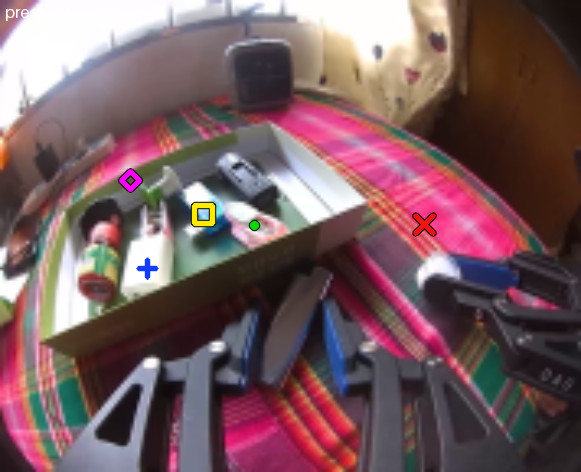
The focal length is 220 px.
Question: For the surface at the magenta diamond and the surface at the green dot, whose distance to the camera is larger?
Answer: The surface at the magenta diamond.

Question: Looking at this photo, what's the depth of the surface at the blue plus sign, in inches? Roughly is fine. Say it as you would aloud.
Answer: Five inches.

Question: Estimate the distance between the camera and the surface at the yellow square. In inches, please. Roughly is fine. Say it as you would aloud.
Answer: Six inches.

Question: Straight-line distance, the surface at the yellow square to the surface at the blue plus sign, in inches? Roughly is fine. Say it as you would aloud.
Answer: Two inches.

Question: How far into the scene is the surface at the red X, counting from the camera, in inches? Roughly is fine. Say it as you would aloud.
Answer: Seven inches.

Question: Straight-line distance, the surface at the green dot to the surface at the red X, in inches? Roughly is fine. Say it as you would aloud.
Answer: Six inches.

